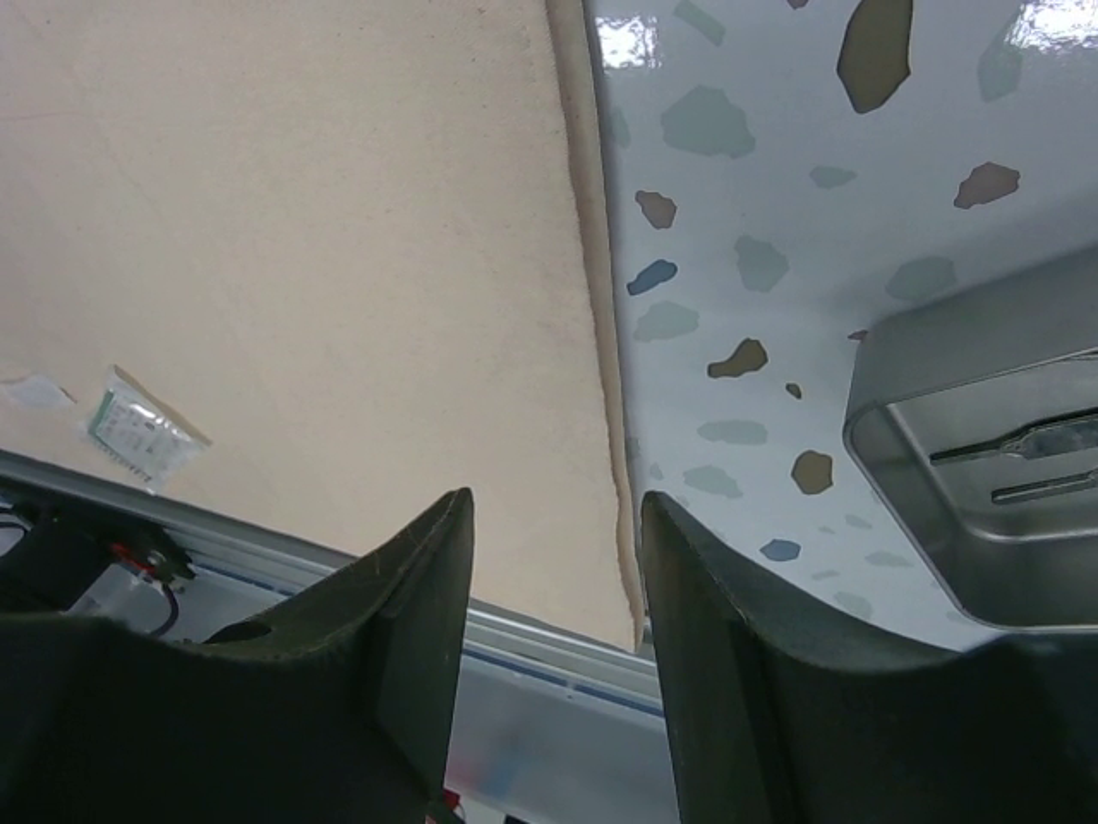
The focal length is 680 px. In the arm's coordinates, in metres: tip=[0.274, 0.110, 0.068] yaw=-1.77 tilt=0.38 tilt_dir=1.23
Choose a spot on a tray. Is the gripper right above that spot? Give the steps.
Tray: at (927, 515)
Going straight down, the gripper lands at: (639, 333)
Gap right in the image ≈ 0.087 m
Gap up in the image ≈ -0.026 m
Image right, in the arm's axes = (cos(yaw), sin(yaw)) = (cos(-1.77), sin(-1.77)) = (-0.198, -0.980)
Image up, in the arm's axes = (-sin(yaw), cos(yaw)) = (0.980, -0.198)
Move = gap right * image right + gap up * image up = 0.087 * (-0.198, -0.980) + (-0.026) * (0.980, -0.198) = (-0.043, -0.080) m
Goal = tip + move = (0.274, 0.110) + (-0.043, -0.080) = (0.231, 0.030) m
Distance to move = sqrt((-0.043)^2 + (-0.080)^2) = 0.091 m
Lined up (within 0.02 m)? 0.091 >= 0.02, so no
